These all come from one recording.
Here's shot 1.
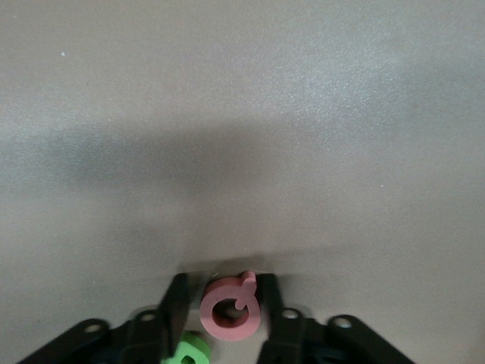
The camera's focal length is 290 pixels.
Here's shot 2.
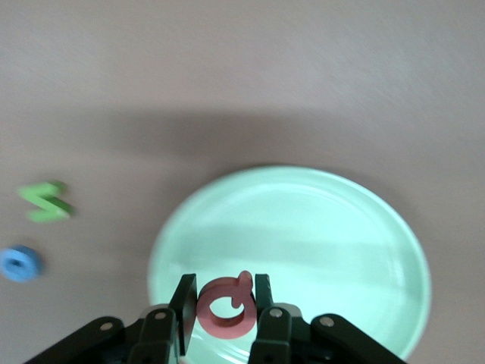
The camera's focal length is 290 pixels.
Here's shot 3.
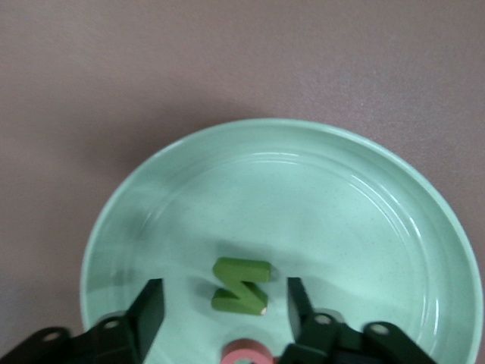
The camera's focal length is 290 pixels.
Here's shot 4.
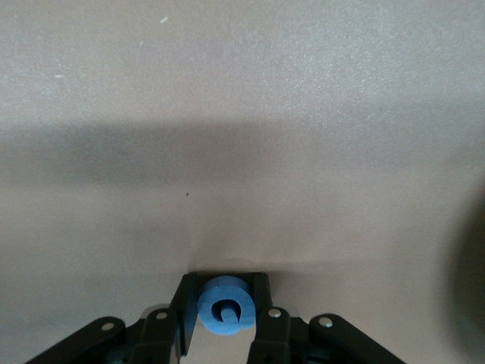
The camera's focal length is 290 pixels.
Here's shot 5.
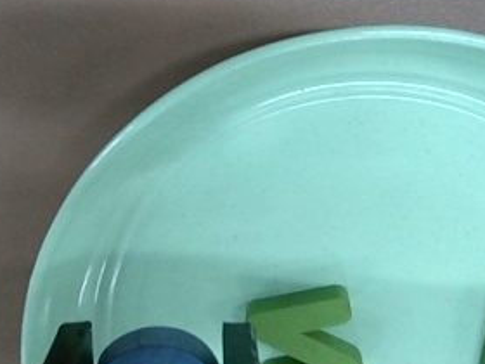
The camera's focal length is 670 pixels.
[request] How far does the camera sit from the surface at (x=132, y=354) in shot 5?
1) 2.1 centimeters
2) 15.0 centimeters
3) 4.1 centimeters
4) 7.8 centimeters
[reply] 2)
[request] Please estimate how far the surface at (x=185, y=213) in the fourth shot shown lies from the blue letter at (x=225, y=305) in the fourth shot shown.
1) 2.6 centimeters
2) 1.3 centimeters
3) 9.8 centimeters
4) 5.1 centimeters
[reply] 4)
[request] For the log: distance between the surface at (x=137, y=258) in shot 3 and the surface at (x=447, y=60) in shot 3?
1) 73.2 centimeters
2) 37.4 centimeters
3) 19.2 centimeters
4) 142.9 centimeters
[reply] 3)
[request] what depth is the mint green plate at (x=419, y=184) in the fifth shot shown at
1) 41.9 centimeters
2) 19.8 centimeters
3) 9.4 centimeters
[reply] 2)
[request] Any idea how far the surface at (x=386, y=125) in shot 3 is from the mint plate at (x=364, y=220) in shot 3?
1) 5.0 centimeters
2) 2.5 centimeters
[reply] 1)
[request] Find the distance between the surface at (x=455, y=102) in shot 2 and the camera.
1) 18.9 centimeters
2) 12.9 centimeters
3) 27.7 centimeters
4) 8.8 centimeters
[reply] 1)
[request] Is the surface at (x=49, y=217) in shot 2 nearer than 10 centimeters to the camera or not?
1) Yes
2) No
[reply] 2)
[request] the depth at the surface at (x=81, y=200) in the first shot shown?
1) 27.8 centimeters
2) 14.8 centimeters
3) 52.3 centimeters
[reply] 2)
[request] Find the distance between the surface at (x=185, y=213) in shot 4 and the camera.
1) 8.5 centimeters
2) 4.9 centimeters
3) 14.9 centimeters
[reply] 3)
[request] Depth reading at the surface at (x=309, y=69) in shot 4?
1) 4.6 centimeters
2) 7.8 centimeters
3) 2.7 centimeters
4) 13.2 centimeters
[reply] 4)
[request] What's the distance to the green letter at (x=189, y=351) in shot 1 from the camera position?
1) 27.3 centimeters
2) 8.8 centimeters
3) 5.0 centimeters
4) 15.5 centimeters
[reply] 4)
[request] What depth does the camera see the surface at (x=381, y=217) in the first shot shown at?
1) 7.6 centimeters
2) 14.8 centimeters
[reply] 2)
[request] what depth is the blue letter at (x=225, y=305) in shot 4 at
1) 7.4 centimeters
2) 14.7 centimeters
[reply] 2)
